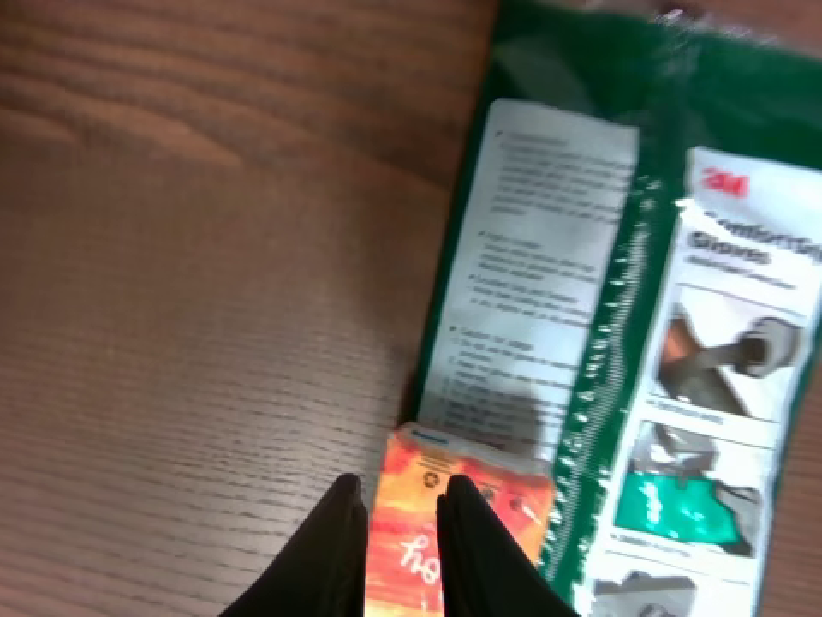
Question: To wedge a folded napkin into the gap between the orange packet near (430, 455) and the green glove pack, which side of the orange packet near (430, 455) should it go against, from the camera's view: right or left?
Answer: Right

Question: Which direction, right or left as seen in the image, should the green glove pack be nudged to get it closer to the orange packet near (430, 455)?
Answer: Left

